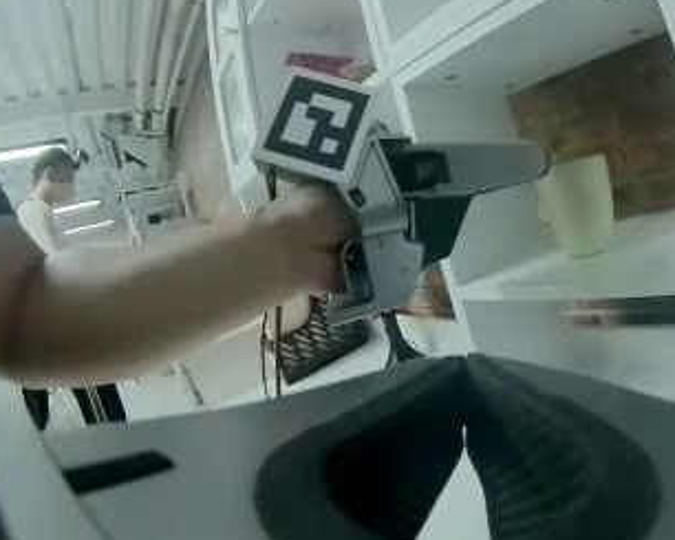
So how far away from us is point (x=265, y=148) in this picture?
Roughly 19.8 centimetres.
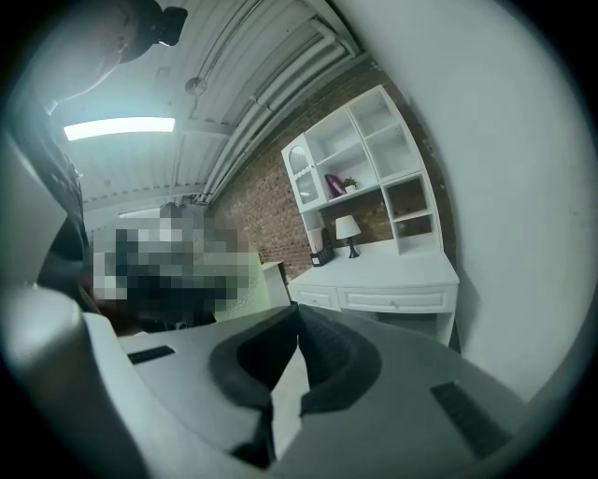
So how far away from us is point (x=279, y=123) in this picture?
Roughly 154.5 centimetres.
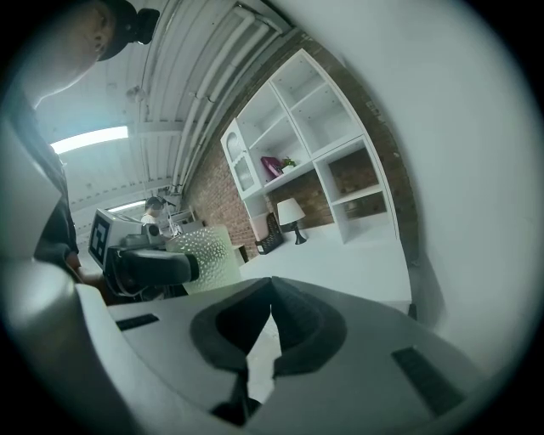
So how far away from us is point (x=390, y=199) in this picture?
Roughly 43.9 centimetres.
